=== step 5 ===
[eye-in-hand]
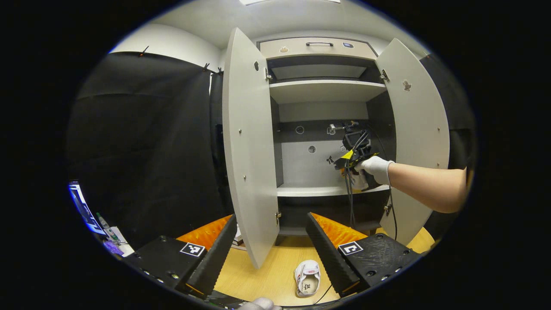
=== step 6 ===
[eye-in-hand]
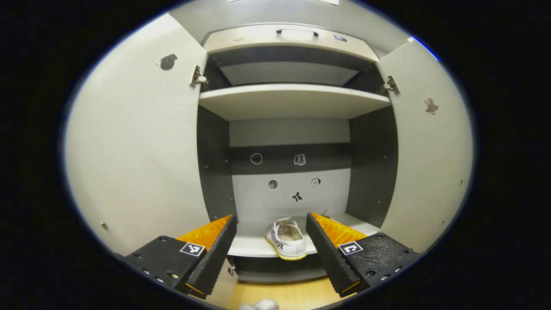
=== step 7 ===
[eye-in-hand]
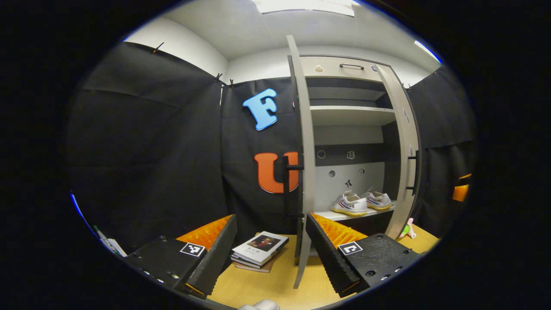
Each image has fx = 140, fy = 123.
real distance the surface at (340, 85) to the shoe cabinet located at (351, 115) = 16.1 cm
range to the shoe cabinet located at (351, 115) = 47.0 cm
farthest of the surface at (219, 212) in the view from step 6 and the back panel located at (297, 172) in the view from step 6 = the back panel located at (297, 172) in the view from step 6
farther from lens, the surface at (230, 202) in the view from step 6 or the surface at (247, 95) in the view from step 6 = the surface at (230, 202) in the view from step 6
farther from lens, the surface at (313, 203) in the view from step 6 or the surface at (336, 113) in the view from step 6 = the surface at (313, 203) in the view from step 6
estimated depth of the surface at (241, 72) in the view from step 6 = 36.5 cm
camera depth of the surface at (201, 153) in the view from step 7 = 77.7 cm
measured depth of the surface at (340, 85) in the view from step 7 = 46.6 cm
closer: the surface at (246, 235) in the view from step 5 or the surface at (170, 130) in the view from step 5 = the surface at (246, 235) in the view from step 5
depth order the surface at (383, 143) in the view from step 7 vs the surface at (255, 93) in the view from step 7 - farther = the surface at (255, 93) in the view from step 7
